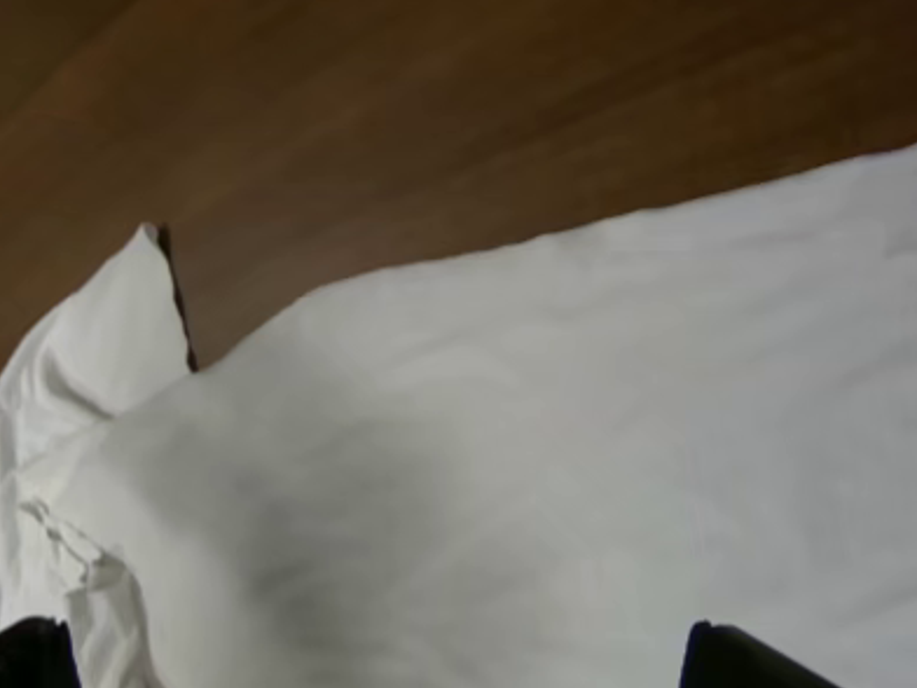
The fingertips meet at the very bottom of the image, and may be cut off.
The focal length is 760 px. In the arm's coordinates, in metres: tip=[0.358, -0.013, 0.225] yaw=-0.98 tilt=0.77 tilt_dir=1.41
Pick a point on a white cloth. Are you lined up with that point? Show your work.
White cloth: at (726, 408)
Where the gripper would land, going straight down: (739, 507)
Offset right in the picture ≈ -0.004 m
Offset up in the picture ≈ 0.037 m
Picture right, in the arm's axes = (cos(yaw), sin(yaw)) = (cos(-0.98), sin(-0.98)) = (0.557, -0.830)
Picture up, in the arm's axes = (-sin(yaw), cos(yaw)) = (0.830, 0.557)
Move = offset right × picture right + offset up × picture up = -0.004 × (0.557, -0.830) + 0.037 × (0.830, 0.557) = (0.028, 0.024) m
Goal = tip + move = (0.358, -0.013) + (0.028, 0.024) = (0.386, 0.011) m
Length of the move = √(0.028² + 0.024²) = 0.037 m
Lined up (within 0.02 m)? 0.037 ≥ 0.02, so no
